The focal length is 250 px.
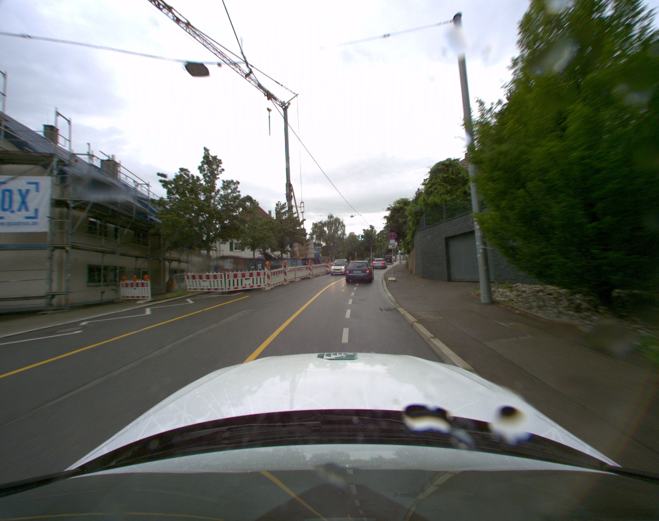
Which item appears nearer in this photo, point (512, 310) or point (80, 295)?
point (512, 310)

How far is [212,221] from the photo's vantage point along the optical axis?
1402 cm

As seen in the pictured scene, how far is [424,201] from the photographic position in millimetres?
17286

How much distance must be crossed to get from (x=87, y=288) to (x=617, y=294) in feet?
68.4

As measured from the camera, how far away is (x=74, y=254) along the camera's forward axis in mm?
12720

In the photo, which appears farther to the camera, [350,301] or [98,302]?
[98,302]

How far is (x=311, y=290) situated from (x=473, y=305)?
7286 mm

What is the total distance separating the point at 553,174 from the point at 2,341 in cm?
1141

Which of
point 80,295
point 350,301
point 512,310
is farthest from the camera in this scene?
point 80,295

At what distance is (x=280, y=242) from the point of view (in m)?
26.6

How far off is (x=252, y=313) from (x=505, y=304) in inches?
274

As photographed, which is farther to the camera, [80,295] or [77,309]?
[80,295]

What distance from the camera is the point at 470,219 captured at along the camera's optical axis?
596 cm

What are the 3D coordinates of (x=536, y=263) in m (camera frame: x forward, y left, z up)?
(5.04, -4.13, -0.08)

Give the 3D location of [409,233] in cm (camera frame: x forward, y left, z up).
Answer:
(2208, -673, 223)

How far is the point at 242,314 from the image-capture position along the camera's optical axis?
7174mm

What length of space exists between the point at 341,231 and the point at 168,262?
40.8m

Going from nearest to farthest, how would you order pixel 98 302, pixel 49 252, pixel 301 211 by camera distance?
pixel 49 252
pixel 98 302
pixel 301 211

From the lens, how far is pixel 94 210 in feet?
40.9

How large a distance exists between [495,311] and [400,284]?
695 centimetres

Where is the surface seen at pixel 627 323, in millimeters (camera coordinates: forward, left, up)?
(3984, -4732, -1036)

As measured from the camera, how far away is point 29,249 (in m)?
10.8

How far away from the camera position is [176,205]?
44.3 ft
